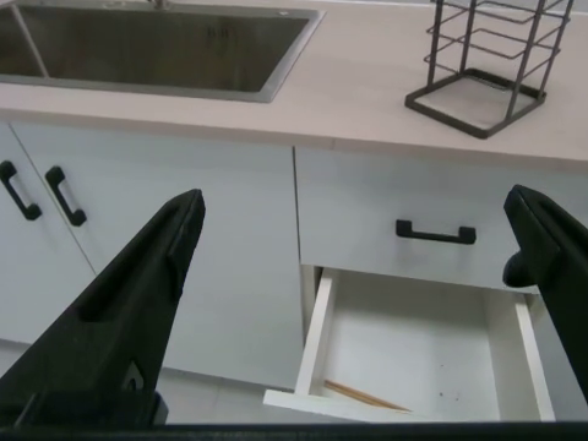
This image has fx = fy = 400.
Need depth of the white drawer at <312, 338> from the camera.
56.6cm

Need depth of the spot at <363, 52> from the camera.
64.5cm

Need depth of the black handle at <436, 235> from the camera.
49.5cm

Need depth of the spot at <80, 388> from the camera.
6.9cm

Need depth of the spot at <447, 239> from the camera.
49.2cm

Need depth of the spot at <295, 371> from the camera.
82.1cm

